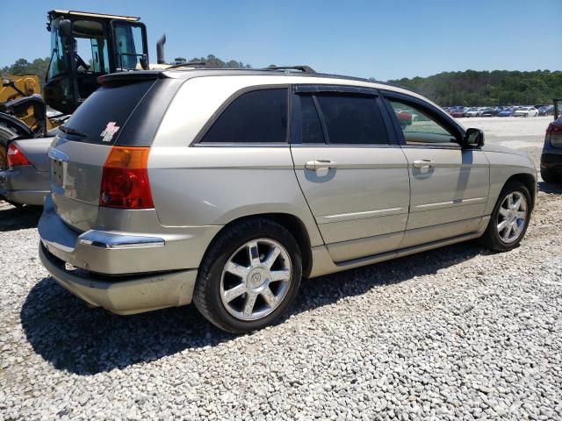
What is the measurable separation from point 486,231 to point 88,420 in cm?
404

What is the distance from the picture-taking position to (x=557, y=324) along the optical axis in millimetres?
3086

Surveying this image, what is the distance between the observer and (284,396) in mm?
2359

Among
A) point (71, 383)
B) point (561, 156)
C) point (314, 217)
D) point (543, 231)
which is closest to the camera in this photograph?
point (71, 383)

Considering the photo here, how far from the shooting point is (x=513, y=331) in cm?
300

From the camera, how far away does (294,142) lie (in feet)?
9.83

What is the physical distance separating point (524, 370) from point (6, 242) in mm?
5329

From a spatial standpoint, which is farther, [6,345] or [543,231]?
[543,231]

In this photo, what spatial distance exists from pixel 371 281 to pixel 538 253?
204 centimetres

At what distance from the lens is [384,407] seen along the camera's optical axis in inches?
89.7

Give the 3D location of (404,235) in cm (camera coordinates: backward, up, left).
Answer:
(-370, -22, -106)

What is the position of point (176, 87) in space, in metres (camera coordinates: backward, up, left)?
(-2.63, 0.76, 0.64)

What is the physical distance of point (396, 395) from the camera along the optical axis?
2.37m

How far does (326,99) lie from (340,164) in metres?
0.55

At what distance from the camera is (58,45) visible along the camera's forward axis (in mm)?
8211

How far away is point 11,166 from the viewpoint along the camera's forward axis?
5.50m

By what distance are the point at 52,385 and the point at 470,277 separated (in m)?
3.42

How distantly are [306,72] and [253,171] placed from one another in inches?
45.0

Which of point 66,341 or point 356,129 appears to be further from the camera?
point 356,129

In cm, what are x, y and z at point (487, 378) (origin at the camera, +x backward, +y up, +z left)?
(-250, -98, -120)

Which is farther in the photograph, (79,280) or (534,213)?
(534,213)

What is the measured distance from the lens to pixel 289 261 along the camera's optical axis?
9.99 ft

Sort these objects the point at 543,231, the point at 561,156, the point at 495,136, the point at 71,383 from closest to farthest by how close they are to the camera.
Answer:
1. the point at 71,383
2. the point at 543,231
3. the point at 561,156
4. the point at 495,136
